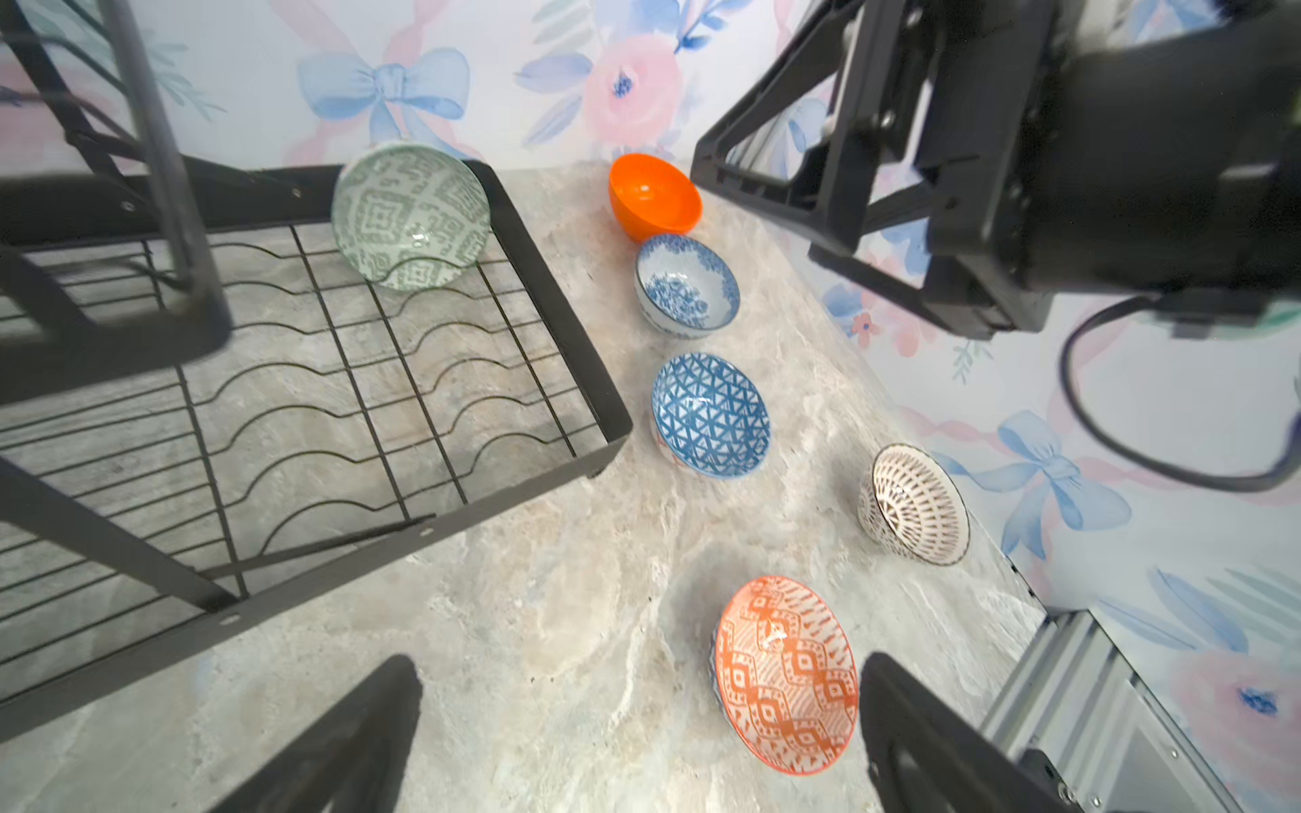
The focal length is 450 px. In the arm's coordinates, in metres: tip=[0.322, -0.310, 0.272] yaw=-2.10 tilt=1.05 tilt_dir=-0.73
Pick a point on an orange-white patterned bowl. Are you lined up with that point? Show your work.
Orange-white patterned bowl: at (783, 658)
Spot straight below the gripper: (506, 709)
Gap right in the image ≈ 0.213 m
Gap up in the image ≈ 0.032 m
Image right, in the arm's axes = (cos(yaw), sin(yaw)) = (cos(-2.10), sin(-2.10)) = (-0.505, -0.863)
Image up, in the arm's axes = (-sin(yaw), cos(yaw)) = (0.863, -0.505)
Move = gap right * image right + gap up * image up = 0.213 * (-0.505, -0.863) + 0.032 * (0.863, -0.505) = (-0.080, -0.200) m
Target = tip + move = (0.322, -0.310) + (-0.080, -0.200) = (0.242, -0.510) m
Distance to move = sqrt((-0.080)^2 + (-0.200)^2) = 0.215 m
Lined up (within 0.02 m)? 0.215 >= 0.02, so no
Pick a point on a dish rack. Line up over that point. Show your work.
Dish rack: at (210, 484)
Spot straight below the gripper: (506, 709)
Gap right in the image ≈ -0.195 m
Gap up in the image ≈ 0.110 m
Image right, in the arm's axes = (cos(yaw), sin(yaw)) = (cos(-2.10), sin(-2.10)) = (-0.505, -0.863)
Image up, in the arm's axes = (-sin(yaw), cos(yaw)) = (0.863, -0.505)
Move = gap right * image right + gap up * image up = -0.195 * (-0.505, -0.863) + 0.110 * (0.863, -0.505) = (0.193, 0.113) m
Target = tip + move = (0.322, -0.310) + (0.193, 0.113) = (0.515, -0.197) m
Distance to move = sqrt(0.193^2 + 0.113^2) = 0.224 m
Lined up already (within 0.02 m)? 0.224 >= 0.02, so no
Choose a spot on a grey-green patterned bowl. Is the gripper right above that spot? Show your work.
Grey-green patterned bowl: at (408, 210)
Spot straight below the gripper: (506, 709)
Gap right in the image ≈ -0.139 m
Gap up in the image ≈ 0.349 m
Image right, in the arm's axes = (cos(yaw), sin(yaw)) = (cos(-2.10), sin(-2.10)) = (-0.505, -0.863)
Image up, in the arm's axes = (-sin(yaw), cos(yaw)) = (0.863, -0.505)
Move = gap right * image right + gap up * image up = -0.139 * (-0.505, -0.863) + 0.349 * (0.863, -0.505) = (0.371, -0.056) m
Target = tip + move = (0.322, -0.310) + (0.371, -0.056) = (0.693, -0.366) m
Distance to move = sqrt(0.371^2 + (-0.056)^2) = 0.375 m
Lined up (within 0.02 m)? 0.375 >= 0.02, so no
